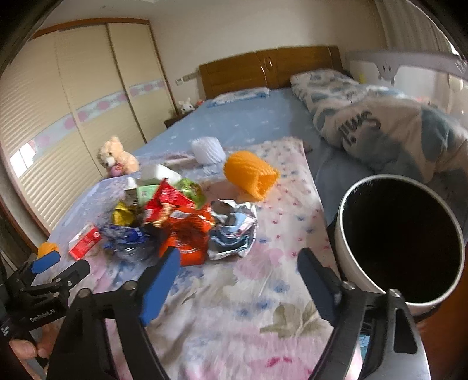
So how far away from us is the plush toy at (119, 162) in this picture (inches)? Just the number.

23.1

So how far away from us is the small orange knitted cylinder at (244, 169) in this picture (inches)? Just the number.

10.0

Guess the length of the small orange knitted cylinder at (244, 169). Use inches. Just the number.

3.1

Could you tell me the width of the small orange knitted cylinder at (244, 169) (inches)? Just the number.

2.0

